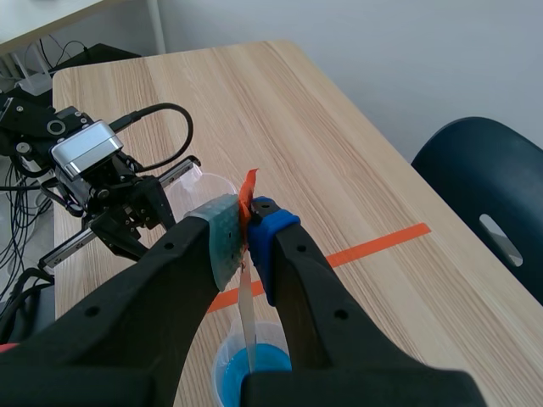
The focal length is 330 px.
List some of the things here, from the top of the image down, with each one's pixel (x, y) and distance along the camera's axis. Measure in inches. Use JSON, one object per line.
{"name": "dark blue chair", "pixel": [478, 166], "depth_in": 23.4}
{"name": "clear plastic cup", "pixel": [194, 188], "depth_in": 18.3}
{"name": "orange tape strip", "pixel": [227, 298], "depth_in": 17.0}
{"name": "clear plastic cup", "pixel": [267, 332], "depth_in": 16.0}
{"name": "blue liquid", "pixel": [269, 358], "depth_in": 14.1}

